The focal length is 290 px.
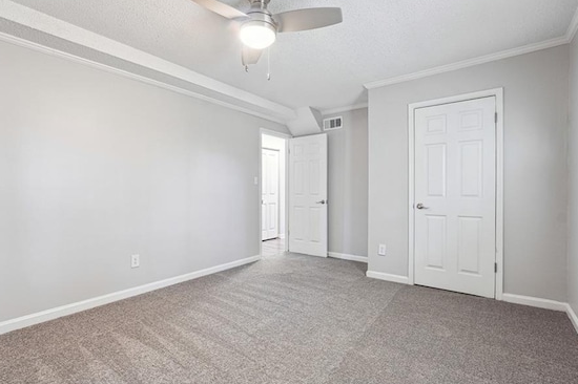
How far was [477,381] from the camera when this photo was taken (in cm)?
167

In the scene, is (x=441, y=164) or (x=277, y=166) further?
(x=277, y=166)

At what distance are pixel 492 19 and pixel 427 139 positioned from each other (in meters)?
1.22

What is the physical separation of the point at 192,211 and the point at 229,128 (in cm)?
130

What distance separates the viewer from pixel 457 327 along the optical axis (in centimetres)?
234

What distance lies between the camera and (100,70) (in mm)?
2805

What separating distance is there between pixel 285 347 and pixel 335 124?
12.1 ft

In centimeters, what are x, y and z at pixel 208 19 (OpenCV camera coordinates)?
(-62, -132, 229)

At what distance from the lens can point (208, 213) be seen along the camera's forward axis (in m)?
3.82

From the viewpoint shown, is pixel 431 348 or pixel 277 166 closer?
pixel 431 348

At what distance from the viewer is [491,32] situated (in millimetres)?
2539

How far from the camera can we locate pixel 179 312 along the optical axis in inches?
102

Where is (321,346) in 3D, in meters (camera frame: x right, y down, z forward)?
(0.23, 1.10, 2.04)

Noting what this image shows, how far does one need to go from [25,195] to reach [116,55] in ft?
4.60

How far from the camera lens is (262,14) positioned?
1.95 m

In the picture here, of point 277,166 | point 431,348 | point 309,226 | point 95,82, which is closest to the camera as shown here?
point 431,348

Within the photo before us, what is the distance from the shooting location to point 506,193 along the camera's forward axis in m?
2.91

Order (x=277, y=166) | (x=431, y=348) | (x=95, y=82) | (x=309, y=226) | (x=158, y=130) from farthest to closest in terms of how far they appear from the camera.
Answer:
(x=277, y=166), (x=309, y=226), (x=158, y=130), (x=95, y=82), (x=431, y=348)

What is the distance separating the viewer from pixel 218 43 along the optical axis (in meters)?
2.65

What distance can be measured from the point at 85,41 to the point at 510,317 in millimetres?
4244

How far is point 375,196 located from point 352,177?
106 centimetres

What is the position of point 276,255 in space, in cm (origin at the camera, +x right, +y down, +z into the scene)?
(-21, 109, 497)

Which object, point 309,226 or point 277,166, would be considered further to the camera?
point 277,166
